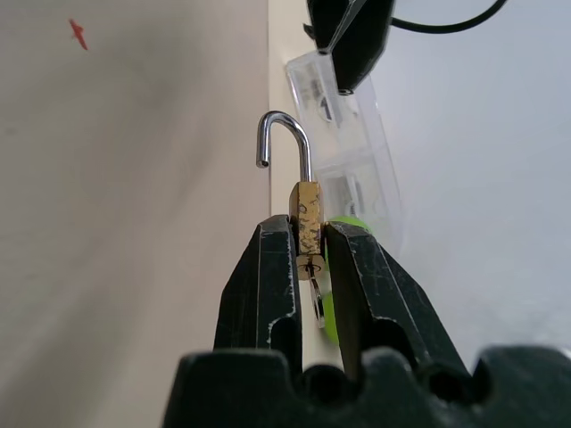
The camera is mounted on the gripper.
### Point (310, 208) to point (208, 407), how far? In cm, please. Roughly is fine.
6 cm.

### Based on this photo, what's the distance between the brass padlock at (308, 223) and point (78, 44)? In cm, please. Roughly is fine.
15 cm.

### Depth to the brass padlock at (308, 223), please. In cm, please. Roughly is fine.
10 cm.

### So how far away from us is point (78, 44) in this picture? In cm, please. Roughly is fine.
17 cm.

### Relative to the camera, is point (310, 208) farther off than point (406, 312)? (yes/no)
Yes.

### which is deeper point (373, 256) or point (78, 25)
Point (78, 25).

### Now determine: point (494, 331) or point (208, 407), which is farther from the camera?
Point (494, 331).

